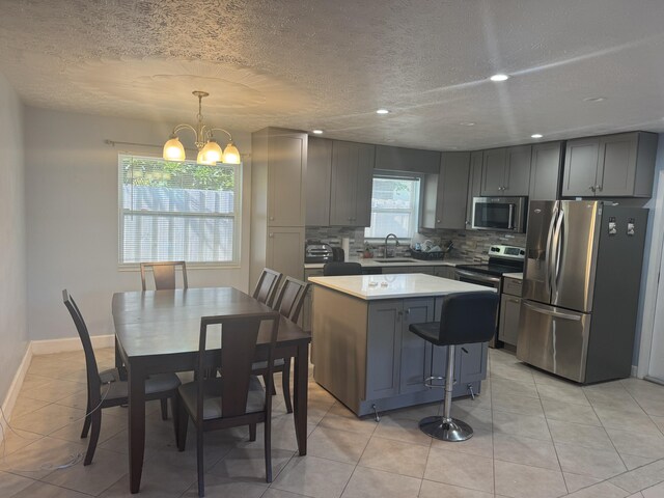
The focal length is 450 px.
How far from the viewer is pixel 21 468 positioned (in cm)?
247

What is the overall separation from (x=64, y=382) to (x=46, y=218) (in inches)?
61.3

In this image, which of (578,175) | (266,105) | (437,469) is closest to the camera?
(437,469)

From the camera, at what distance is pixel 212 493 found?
2.31 meters

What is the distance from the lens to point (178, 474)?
246 centimetres

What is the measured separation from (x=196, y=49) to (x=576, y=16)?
1.79 meters

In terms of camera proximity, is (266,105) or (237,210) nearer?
(266,105)

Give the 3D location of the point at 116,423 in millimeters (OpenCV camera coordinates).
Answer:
(-1436, 1166, 3010)

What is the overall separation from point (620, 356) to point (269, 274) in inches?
131

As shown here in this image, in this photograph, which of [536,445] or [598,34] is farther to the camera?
[536,445]

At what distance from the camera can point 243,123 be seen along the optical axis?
4543mm

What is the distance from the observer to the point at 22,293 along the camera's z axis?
388 centimetres

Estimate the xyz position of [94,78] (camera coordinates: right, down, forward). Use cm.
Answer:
(-158, -114, 301)

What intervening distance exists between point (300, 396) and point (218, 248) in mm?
2791

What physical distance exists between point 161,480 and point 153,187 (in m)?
3.11

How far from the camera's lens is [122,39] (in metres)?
2.28

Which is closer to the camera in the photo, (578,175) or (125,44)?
(125,44)

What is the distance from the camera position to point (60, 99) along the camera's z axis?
3.68m

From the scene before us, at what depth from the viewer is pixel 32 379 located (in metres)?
3.69

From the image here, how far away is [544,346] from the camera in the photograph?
4.23 metres

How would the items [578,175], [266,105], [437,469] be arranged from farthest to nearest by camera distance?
[578,175] → [266,105] → [437,469]

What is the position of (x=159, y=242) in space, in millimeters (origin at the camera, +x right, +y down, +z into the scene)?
(-1824, -71, 4766)

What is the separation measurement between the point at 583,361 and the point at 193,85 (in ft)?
12.8
